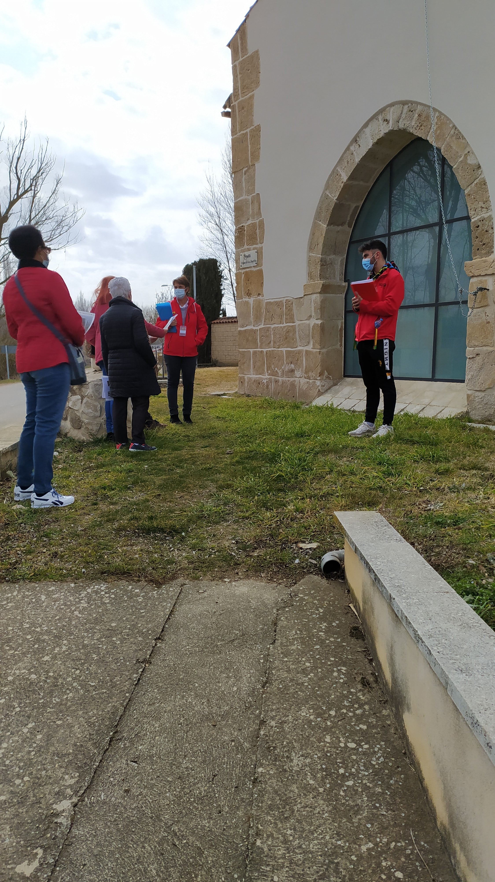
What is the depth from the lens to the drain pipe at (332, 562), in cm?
251.2
